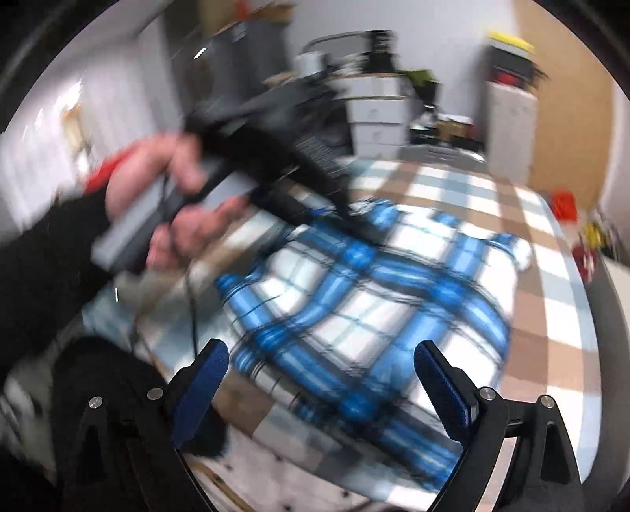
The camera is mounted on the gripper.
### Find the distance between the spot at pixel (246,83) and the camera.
~158.5cm

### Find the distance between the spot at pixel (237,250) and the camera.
~41.8cm

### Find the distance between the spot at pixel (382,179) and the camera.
~55.9cm

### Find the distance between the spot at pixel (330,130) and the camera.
~176.8cm

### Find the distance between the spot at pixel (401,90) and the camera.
~125.2cm

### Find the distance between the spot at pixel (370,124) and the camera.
~147.5cm

